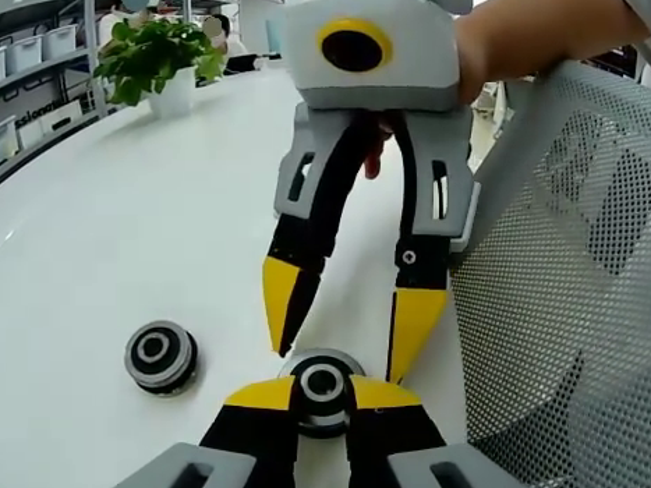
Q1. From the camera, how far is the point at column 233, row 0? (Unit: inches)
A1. 117.2 in

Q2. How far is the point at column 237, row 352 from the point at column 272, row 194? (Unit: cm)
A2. 17.8 cm

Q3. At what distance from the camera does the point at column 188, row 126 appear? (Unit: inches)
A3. 21.5 in

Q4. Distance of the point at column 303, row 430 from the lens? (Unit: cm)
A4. 11.4 cm

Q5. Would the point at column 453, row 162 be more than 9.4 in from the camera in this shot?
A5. nope

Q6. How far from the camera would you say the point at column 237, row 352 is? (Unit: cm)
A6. 15.4 cm

